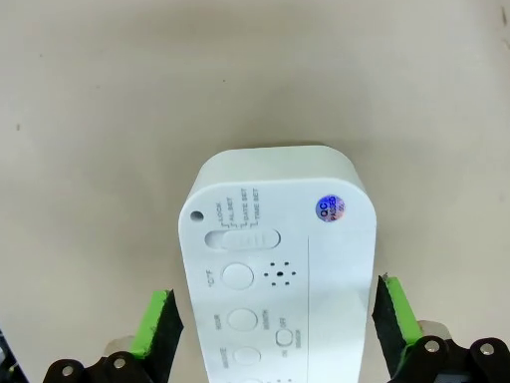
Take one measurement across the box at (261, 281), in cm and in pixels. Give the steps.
True size ≈ 6.9 cm
Endpoints: (189, 284), (371, 278)
Size in the image = √((371 - 189)² + (284 - 278)²) = 182 px
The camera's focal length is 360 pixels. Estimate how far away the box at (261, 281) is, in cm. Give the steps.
Depth = focal length · true size / size in the image = 360 · 6.9 / 182 = 13.6 cm
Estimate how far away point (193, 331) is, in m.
0.20
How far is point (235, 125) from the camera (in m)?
0.16
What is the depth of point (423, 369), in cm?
8.3
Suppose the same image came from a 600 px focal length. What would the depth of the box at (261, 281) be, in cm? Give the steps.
Depth = focal length · true size / size in the image = 600 · 6.9 / 182 = 22.7 cm
